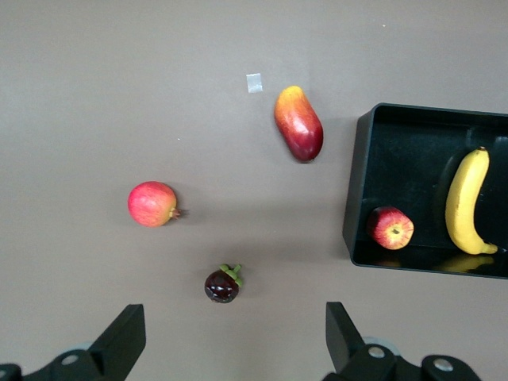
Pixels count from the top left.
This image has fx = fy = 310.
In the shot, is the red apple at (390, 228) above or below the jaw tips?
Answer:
above
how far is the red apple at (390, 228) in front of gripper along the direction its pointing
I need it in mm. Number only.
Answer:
327
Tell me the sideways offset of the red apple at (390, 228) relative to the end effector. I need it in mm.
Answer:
right by 225
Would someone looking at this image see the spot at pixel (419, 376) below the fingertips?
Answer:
yes
